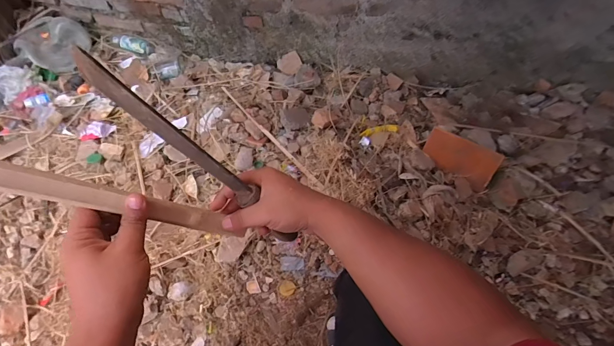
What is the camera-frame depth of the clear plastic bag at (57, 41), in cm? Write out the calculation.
Edge pixels: (13, 44), (91, 44)
True size parallel to the image plane ≈ 30.0 cm
Apparent size = 91 - 13 = 78 px
Focal length ≈ 330 px
Distance from the camera = focal length × true size / apparent size = 330 × 30.0 / 78 = 126.9 cm
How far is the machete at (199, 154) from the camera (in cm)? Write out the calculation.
Edge pixels: (72, 50), (297, 236)
True size parallel to the image plane ≈ 32.3 cm
Apparent size = √((297 - 72)² + (236 - 50)²) = 292 px
Distance from the camera = focal length × true size / apparent size = 330 × 32.3 / 292 = 36.5 cm
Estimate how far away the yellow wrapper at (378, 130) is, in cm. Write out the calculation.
Edge pixels: (359, 134), (398, 128)
True size parallel to the image plane ≈ 12.9 cm
Apparent size = √((398 - 359)² + (134 - 128)²) = 39 px
Distance from the camera = focal length × true size / apparent size = 330 × 12.9 / 39 = 109.2 cm
